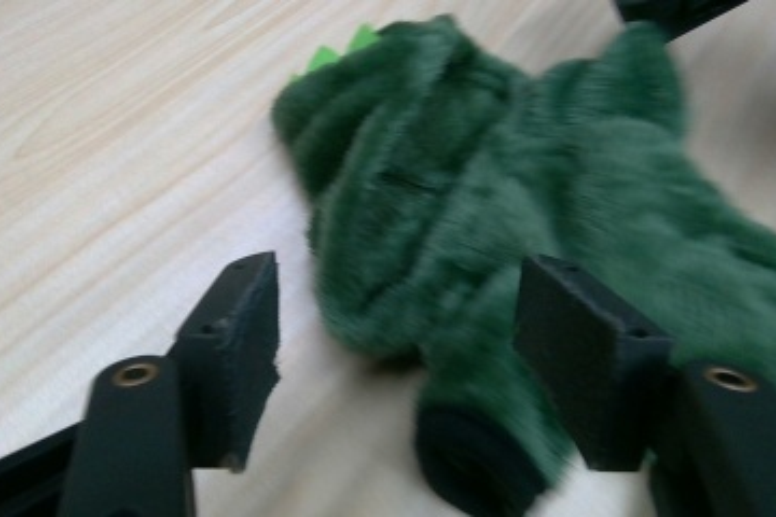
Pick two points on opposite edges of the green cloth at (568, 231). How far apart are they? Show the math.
True span: about 12.8 cm
Endpoints: (317, 284), (722, 200)
Apparent span = sqrt((722 - 317)^2 + (284 - 200)^2) = 414 px
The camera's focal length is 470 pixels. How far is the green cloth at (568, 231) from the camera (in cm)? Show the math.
Distance from the camera = focal length * true span / apparent span = 470 * 12.8 / 414 = 14.5 cm
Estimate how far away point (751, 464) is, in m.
0.05
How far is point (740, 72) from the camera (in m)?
0.24
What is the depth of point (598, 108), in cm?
15.8
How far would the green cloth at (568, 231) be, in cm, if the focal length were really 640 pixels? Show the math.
Distance from the camera = focal length * true span / apparent span = 640 * 12.8 / 414 = 19.8 cm
